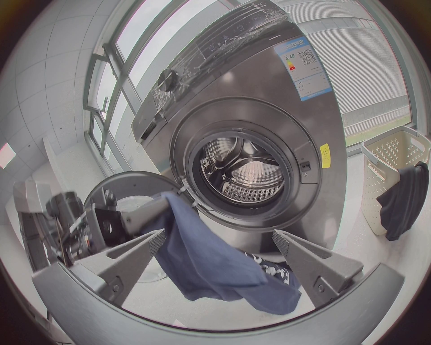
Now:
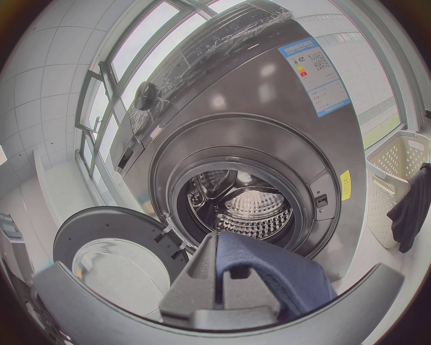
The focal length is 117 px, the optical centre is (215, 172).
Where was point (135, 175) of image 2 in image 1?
[157, 145]
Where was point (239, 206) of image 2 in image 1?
[245, 177]
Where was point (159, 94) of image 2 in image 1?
[180, 80]
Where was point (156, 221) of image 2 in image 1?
[174, 182]
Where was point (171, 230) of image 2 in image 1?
[186, 190]
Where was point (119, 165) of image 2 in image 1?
[142, 137]
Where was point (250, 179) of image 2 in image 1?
[254, 151]
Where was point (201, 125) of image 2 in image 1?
[214, 104]
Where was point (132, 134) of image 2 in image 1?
[157, 110]
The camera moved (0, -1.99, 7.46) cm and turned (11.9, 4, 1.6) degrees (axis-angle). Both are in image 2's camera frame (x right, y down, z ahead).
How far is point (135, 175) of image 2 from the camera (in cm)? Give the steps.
Same point in image 1: (157, 145)
Lens distortion: too large to triangulate
Estimated depth ≈ 29.9 cm
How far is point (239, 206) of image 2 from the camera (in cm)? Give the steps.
Same point in image 1: (245, 177)
Lens distortion: small
Corrected for the turn = (245, 177) rotated by (-11.9, -4, -1.6) degrees = (238, 201)
Parallax in y = 201 - 206 = -5 px, too small to triangulate
Estimated depth ≈ 55.0 cm
